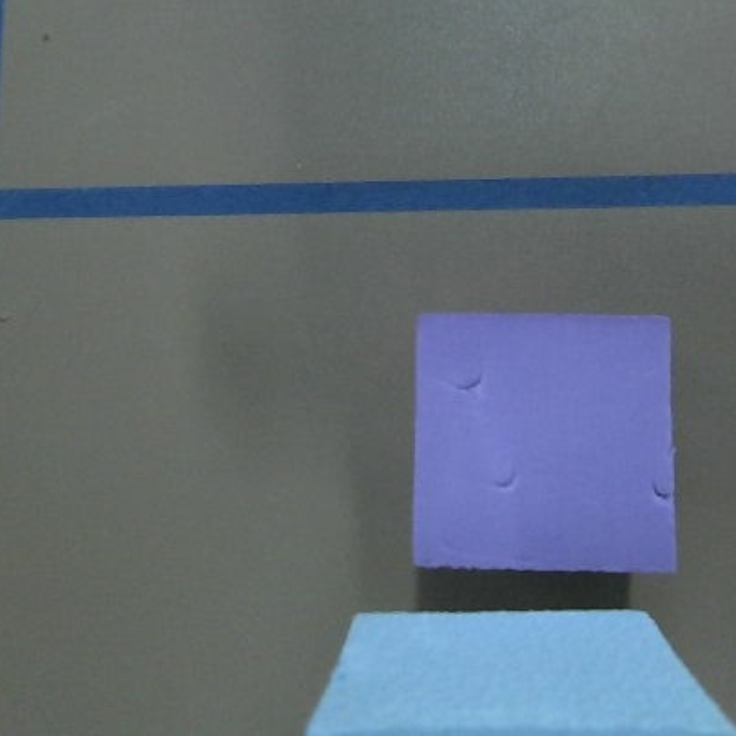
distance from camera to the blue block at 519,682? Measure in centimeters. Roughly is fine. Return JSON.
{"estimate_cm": 13}
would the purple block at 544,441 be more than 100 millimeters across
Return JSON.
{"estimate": false}
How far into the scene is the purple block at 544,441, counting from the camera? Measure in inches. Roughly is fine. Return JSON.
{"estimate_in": 8}
